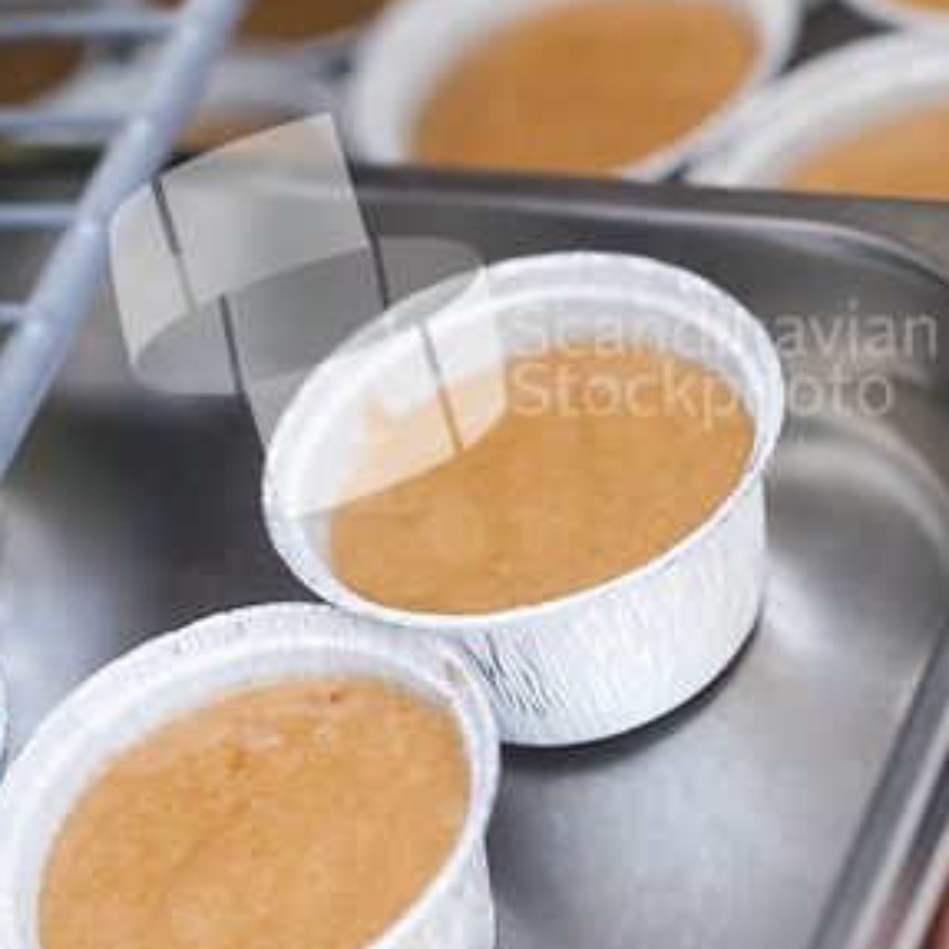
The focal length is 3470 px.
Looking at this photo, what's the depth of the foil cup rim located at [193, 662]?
About 51.1 cm
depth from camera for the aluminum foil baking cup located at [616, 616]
About 50.0 cm
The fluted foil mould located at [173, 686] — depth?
About 51.1 cm
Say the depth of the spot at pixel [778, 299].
About 56.6 cm
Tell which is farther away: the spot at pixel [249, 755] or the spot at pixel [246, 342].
The spot at pixel [246, 342]
